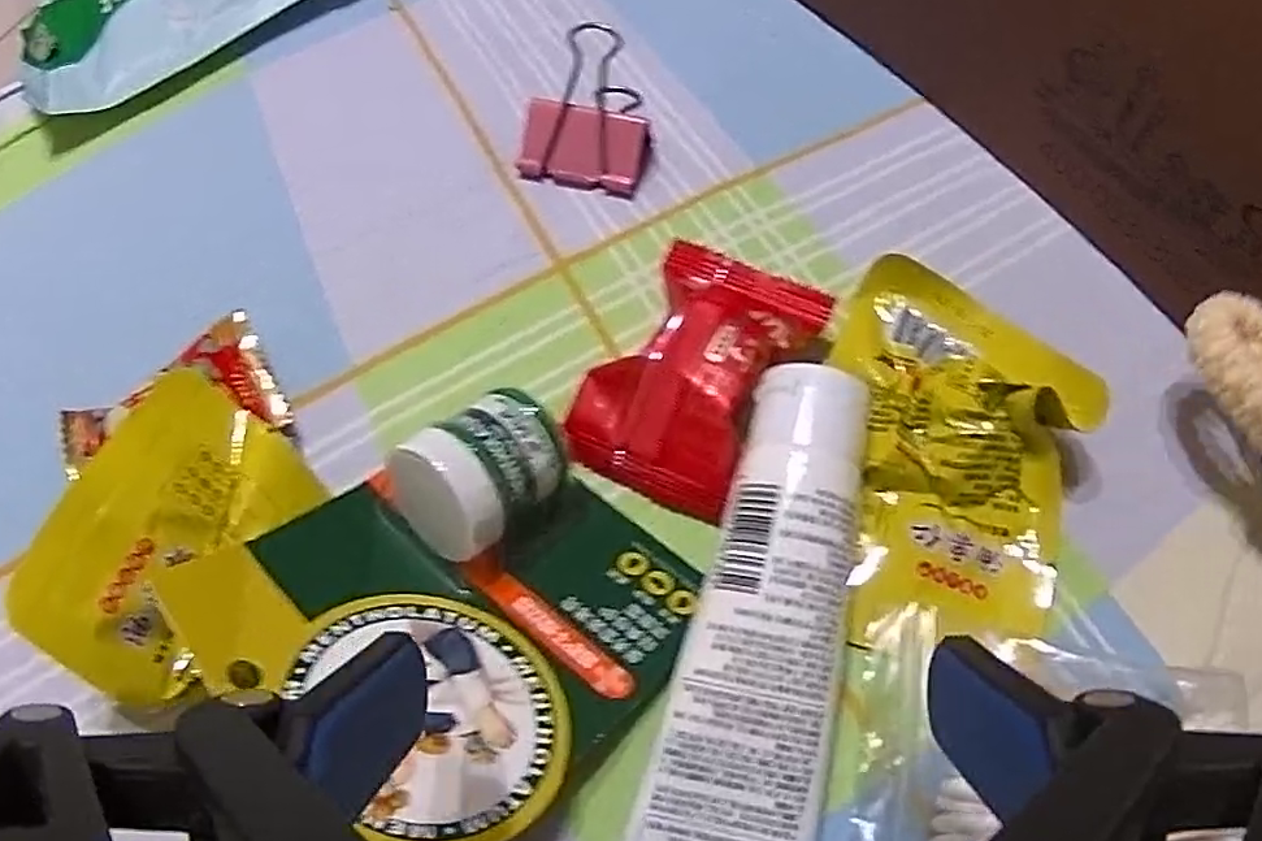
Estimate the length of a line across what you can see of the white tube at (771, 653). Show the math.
Real size ≈ 3.5 cm
Edges: (689, 629), (838, 674)
Size in pixels = √((838 - 689)² + (674 - 629)²) = 156 px
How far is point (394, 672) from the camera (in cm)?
12.6
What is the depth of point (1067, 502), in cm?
25.0
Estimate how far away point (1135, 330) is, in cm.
28.2
